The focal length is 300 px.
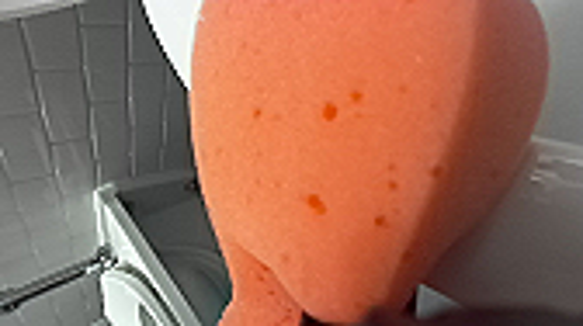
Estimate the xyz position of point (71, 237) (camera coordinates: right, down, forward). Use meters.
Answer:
(-0.548, 0.186, 0.779)

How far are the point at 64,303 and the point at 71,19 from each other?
2.737 ft

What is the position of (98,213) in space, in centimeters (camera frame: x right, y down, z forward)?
(-47.3, 12.2, 77.5)

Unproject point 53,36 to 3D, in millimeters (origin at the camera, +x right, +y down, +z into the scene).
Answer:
(-379, -214, 497)

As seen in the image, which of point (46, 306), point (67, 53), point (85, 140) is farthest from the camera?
point (46, 306)

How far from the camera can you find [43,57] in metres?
0.505

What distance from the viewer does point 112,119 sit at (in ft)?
2.146

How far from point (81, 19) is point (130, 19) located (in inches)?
3.09

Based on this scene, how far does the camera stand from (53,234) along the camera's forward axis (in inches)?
29.01

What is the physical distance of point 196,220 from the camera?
3.091 feet

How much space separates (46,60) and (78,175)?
271 millimetres

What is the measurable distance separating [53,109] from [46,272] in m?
0.494

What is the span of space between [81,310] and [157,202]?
47.7 cm

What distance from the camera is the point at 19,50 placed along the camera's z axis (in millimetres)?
479

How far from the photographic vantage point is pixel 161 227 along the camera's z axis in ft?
2.875

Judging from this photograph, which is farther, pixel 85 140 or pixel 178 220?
pixel 178 220

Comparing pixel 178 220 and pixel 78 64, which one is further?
pixel 178 220

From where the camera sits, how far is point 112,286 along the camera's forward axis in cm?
67.4

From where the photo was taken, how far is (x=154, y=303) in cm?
59.9

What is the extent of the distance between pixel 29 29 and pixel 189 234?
611mm

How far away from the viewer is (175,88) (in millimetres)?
707

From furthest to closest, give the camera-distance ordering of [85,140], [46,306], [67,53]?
[46,306], [85,140], [67,53]

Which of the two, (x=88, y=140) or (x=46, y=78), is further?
(x=88, y=140)
